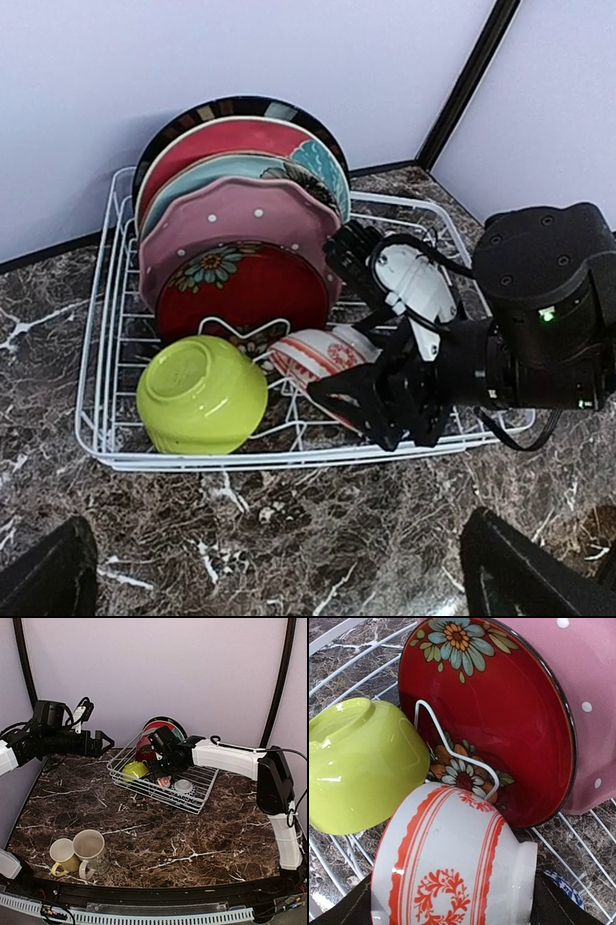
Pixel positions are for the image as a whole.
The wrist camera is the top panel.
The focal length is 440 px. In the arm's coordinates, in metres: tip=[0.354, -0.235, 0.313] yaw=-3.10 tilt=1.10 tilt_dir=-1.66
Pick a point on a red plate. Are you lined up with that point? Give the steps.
Red plate: at (244, 288)
Spot straight below the gripper: (192, 586)
Gap right in the picture: about 0.019 m
Gap up in the picture: about 0.240 m
Picture right, in the arm's axes = (cos(yaw), sin(yaw)) = (cos(-3.10), sin(-3.10)) = (-0.999, -0.042)
Picture up, in the arm's axes = (-sin(yaw), cos(yaw)) = (0.042, -0.999)
Move = gap right * picture right + gap up * picture up = 0.019 * (-0.999, -0.042) + 0.240 * (0.042, -0.999) = (-0.009, -0.241) m
Target = tip + move = (0.354, -0.235) + (-0.009, -0.241) = (0.345, -0.476) m
Length of the move = sqrt((-0.009)^2 + (-0.241)^2) = 0.241 m
Lined up (within 0.02 m)? 0.241 >= 0.02, so no
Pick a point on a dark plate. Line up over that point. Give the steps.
Dark plate: at (244, 105)
Spot straight below the gripper: (192, 586)
Gap right in the picture: about -0.008 m (measured parallel to the ground, though from here the point appears right of the landing spot)
Gap up in the picture: about 0.353 m
Picture right, in the arm's axes = (cos(yaw), sin(yaw)) = (cos(-3.10), sin(-3.10)) = (-0.999, -0.042)
Picture up, in the arm's axes = (-sin(yaw), cos(yaw)) = (0.042, -0.999)
Move = gap right * picture right + gap up * picture up = -0.008 * (-0.999, -0.042) + 0.353 * (0.042, -0.999) = (0.023, -0.352) m
Target = tip + move = (0.354, -0.235) + (0.023, -0.352) = (0.377, -0.587) m
Length of the move = sqrt(0.023^2 + (-0.352)^2) = 0.353 m
Already lined up (within 0.02 m)? 0.353 >= 0.02, so no
